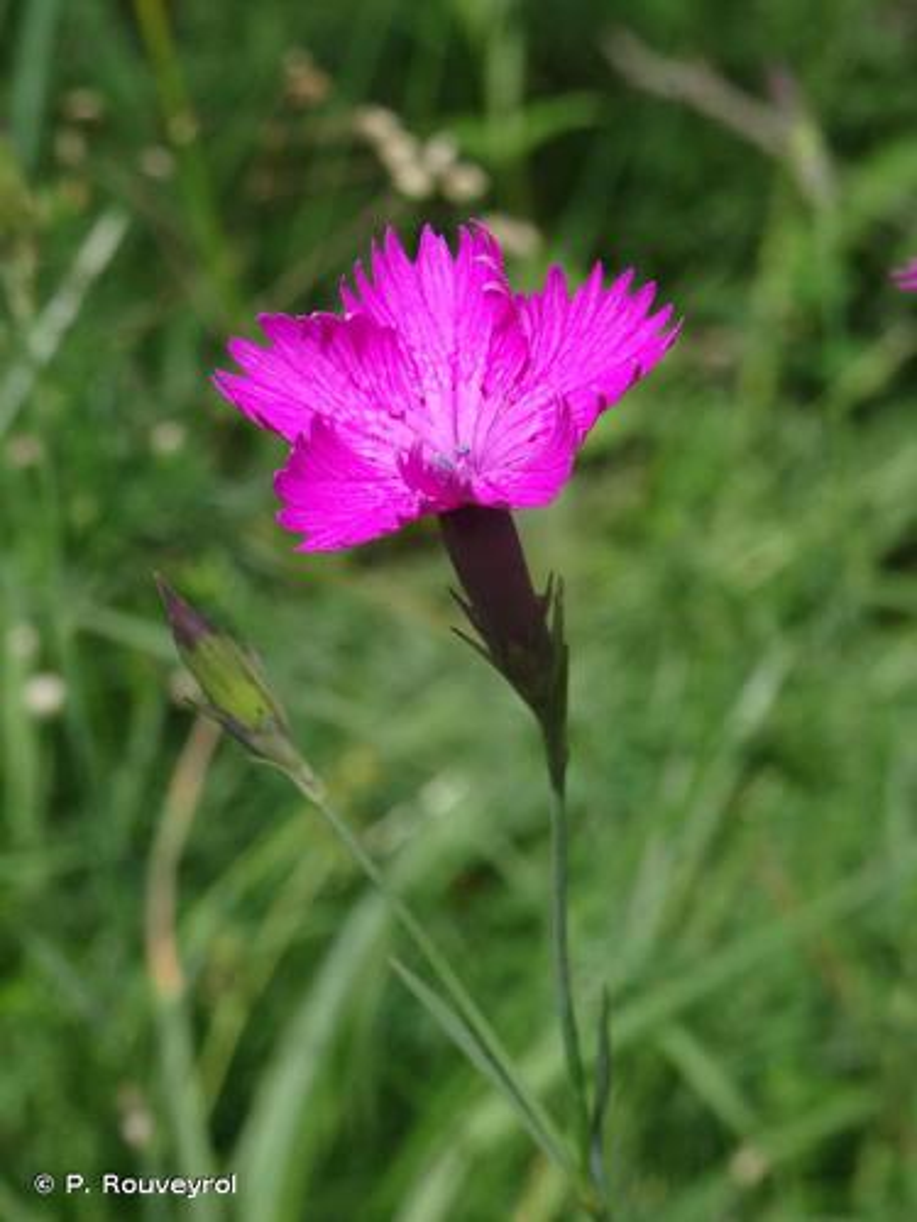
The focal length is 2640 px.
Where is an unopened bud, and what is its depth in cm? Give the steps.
Location: (228, 683)
Endpoints: (157, 578), (289, 766)
Apparent size = √((289 − 157)² + (766 − 578)²) = 230 px
True size ≈ 1.7 cm
Depth = focal length × true size / apparent size = 2640 × 1.7 / 230 = 19.5 cm
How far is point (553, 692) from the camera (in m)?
0.182
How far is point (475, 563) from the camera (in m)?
0.179
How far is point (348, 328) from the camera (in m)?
0.181
